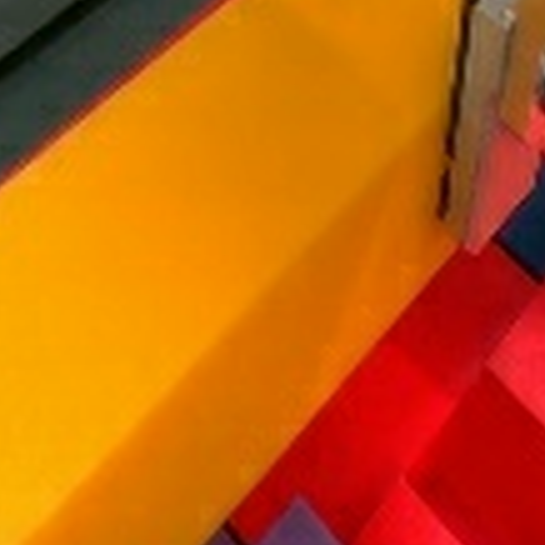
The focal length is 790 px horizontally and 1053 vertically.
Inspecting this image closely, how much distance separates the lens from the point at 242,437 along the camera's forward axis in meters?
0.118

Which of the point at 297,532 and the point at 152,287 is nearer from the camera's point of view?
the point at 152,287

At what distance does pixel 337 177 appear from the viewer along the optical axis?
0.368 feet

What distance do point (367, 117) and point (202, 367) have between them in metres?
0.038

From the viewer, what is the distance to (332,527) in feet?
0.661

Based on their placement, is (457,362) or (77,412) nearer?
(77,412)

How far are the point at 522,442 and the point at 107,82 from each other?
0.696 feet

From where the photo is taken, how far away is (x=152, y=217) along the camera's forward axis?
11.1 centimetres

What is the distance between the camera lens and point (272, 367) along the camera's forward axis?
0.115 m

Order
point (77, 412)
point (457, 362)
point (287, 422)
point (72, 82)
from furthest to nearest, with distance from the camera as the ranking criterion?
1. point (72, 82)
2. point (457, 362)
3. point (287, 422)
4. point (77, 412)

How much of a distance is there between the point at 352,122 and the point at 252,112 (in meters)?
0.015

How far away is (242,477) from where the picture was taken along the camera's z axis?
0.123m

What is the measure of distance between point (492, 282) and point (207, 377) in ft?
0.488

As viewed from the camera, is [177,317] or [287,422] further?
[287,422]

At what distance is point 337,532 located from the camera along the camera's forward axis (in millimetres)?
201

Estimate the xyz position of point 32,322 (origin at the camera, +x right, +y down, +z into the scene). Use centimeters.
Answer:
(-3.1, 0.5, 10.5)

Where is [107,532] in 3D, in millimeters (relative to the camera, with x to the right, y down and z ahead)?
(-21, 25, 103)

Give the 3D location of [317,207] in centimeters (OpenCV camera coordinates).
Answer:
(0.6, -0.7, 11.0)

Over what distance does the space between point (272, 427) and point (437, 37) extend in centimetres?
5.3

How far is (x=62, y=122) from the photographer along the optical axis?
0.331 m

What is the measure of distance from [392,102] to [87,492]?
0.060 meters

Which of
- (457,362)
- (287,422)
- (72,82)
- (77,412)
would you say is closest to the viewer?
(77,412)

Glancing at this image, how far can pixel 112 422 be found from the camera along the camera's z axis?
0.319 ft
